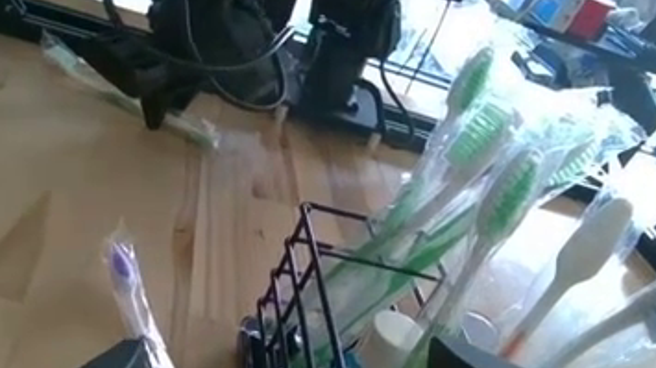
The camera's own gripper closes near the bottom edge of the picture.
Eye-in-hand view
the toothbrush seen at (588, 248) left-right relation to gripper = right
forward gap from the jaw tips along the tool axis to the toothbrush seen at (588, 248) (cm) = 8.8
